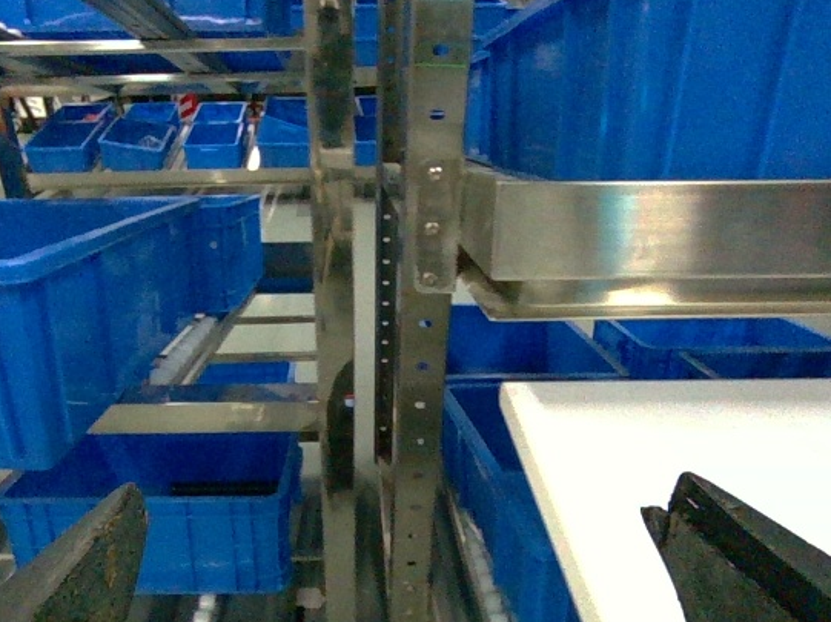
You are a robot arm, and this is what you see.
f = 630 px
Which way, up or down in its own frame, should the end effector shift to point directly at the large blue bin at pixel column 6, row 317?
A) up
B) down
B) down
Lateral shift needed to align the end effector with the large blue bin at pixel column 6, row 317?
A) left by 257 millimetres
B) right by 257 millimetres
A) left by 257 millimetres
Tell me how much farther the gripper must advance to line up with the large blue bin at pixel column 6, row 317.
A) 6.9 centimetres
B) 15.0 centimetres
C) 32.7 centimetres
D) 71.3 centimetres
C) 32.7 centimetres
